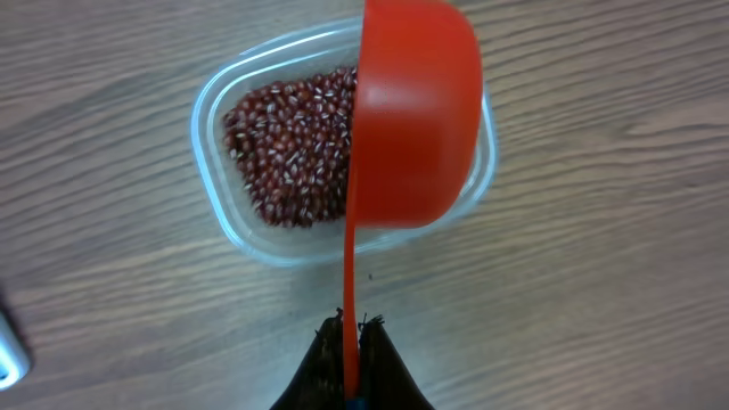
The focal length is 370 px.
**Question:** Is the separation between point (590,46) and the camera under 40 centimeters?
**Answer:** yes

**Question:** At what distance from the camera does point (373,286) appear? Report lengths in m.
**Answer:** It's 0.286 meters away.

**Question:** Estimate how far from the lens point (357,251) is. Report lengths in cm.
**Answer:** Point (357,251) sits about 28.0 centimeters away.

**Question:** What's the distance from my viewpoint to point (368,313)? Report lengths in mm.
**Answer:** Roughly 289 millimeters.

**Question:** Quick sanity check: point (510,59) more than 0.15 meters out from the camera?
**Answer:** yes

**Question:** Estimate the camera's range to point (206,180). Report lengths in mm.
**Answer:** It's 190 millimeters away.

